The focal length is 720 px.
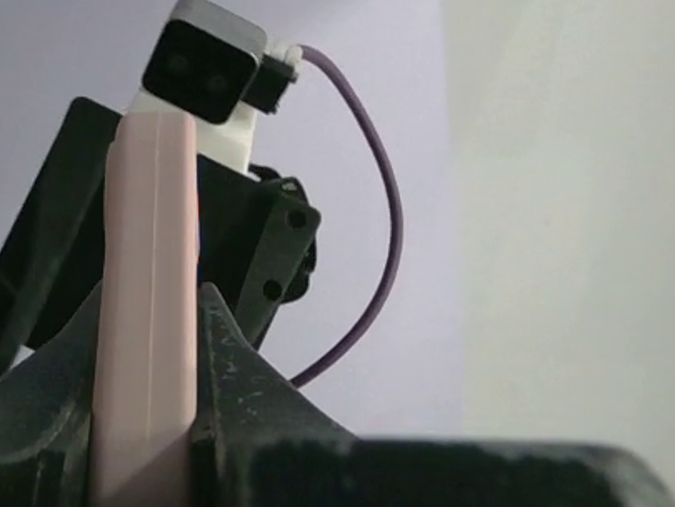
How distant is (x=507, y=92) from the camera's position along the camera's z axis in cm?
105.0

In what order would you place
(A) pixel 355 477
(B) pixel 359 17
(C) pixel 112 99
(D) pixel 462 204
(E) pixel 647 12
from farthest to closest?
(E) pixel 647 12
(D) pixel 462 204
(B) pixel 359 17
(C) pixel 112 99
(A) pixel 355 477

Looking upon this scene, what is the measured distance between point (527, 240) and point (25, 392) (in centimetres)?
105.5

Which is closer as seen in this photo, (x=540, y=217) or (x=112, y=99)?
(x=112, y=99)

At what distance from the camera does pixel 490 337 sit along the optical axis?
109.0 cm

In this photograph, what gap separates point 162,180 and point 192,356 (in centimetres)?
2.6

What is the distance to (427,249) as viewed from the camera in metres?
1.005

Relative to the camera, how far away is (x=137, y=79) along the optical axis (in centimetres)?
80.9

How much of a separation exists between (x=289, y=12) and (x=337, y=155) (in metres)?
0.190

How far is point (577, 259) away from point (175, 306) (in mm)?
1103

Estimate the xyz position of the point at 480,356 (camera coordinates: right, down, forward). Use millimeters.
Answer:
(195, 143, 1088)

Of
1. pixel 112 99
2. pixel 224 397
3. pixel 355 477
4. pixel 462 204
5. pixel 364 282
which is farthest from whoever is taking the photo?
pixel 462 204

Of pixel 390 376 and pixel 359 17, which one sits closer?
pixel 359 17

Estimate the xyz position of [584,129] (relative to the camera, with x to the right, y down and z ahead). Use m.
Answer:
(0.345, -0.180, 1.106)

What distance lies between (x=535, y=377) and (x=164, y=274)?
3.599 feet

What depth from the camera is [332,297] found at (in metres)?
0.958

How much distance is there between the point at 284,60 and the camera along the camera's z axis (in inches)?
11.77

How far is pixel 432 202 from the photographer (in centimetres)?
99.8

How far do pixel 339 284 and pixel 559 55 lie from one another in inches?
18.02

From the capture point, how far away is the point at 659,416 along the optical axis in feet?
4.026

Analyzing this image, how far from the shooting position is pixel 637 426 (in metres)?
1.215

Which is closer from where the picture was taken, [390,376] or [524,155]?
[390,376]

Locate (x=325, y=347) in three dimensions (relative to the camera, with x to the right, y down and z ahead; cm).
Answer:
(-1.9, 12.1, 95.9)
